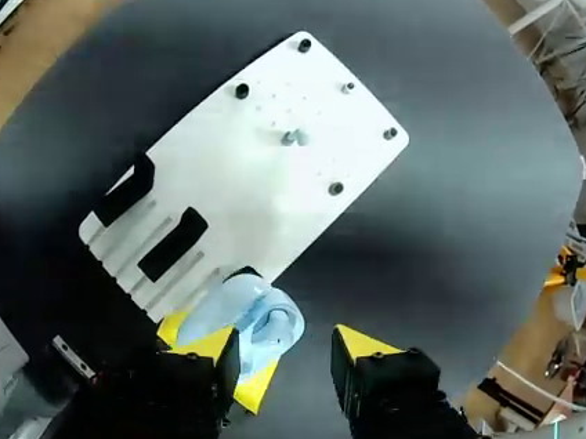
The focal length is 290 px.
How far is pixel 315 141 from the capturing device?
0.257 m

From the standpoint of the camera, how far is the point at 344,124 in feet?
0.861

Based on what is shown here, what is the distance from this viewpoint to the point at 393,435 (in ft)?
0.178

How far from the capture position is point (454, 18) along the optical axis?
30.7 cm

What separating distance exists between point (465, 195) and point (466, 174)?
2.5 centimetres

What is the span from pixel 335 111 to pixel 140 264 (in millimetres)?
218

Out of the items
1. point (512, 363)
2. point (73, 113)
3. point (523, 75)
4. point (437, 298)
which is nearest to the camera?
point (73, 113)

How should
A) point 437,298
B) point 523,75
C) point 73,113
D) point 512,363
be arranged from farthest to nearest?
point 512,363 → point 523,75 → point 437,298 → point 73,113

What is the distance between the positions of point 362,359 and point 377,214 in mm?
204

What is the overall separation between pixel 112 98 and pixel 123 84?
1.8cm

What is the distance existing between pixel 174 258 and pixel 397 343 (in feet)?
0.769

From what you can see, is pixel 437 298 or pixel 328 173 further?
pixel 437 298

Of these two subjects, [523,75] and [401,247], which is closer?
[401,247]

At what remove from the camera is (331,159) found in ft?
0.852

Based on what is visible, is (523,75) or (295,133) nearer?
(295,133)

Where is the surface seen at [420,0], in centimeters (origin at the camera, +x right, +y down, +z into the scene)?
(17.9, -31.1, 29.7)

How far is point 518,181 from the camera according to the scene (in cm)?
31.6

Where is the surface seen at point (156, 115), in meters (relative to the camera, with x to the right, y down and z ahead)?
(-0.126, -0.097, 0.239)

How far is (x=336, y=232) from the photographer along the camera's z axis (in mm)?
265

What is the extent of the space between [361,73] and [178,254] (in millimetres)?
249

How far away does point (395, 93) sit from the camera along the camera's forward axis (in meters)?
0.281

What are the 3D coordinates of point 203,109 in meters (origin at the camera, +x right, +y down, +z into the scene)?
(-0.079, -0.098, 0.240)

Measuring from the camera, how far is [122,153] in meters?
0.233
